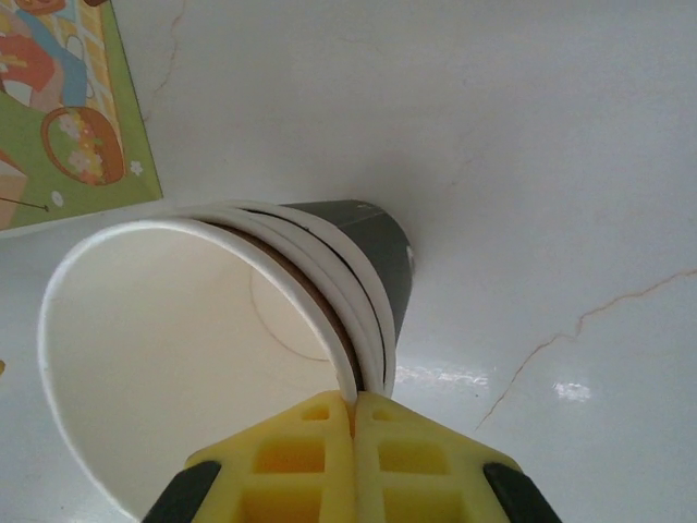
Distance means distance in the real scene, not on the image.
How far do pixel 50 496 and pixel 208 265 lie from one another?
15.17 inches

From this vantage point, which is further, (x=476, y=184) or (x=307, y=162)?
(x=307, y=162)

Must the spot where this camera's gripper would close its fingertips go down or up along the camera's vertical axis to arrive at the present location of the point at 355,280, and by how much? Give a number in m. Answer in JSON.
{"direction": "up", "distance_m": 0.029}

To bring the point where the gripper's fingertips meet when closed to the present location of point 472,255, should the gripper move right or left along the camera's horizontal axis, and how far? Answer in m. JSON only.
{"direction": "right", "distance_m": 0.062}

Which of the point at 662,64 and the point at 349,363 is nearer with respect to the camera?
the point at 349,363

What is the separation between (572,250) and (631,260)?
26 millimetres

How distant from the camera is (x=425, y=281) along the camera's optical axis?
0.745 feet

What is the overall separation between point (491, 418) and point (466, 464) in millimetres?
194

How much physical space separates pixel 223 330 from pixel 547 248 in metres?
0.153

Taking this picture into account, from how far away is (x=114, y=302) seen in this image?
4.82 inches

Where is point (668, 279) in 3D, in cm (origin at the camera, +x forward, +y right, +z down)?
(19.3, 14.7, 0.8)

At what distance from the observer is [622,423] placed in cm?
21.7

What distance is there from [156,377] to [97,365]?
19mm

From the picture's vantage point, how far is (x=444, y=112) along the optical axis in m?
0.202

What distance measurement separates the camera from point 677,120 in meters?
0.177

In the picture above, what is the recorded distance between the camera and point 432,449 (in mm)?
71

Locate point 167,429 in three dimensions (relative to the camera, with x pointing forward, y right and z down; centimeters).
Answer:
(13.4, -5.6, 5.3)

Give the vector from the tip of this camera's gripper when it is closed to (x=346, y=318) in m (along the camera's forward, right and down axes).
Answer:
(0.001, -0.001, -0.021)

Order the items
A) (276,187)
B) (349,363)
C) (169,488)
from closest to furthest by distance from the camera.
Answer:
1. (169,488)
2. (349,363)
3. (276,187)

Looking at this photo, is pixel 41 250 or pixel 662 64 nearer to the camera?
pixel 662 64

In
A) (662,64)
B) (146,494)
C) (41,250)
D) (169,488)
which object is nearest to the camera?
(169,488)

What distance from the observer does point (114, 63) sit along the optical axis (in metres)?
0.230

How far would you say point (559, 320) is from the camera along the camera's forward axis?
21.2 centimetres

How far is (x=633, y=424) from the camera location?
8.49 inches

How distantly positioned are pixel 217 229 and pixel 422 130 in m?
0.148

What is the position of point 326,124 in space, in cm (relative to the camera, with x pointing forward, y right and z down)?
(22.0, -1.0, -7.0)

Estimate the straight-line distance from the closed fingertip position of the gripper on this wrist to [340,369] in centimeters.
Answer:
1.5
